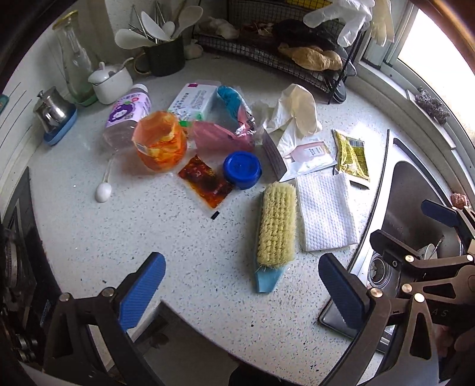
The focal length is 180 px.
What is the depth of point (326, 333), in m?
0.150
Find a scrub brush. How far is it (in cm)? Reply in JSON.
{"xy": [275, 229], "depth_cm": 17.1}
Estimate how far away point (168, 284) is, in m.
0.169
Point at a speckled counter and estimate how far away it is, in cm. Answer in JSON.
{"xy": [142, 237], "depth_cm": 18.6}
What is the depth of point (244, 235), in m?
0.193
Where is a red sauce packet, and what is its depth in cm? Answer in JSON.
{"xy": [204, 181], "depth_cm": 20.9}
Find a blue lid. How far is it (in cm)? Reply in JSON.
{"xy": [241, 169], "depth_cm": 20.4}
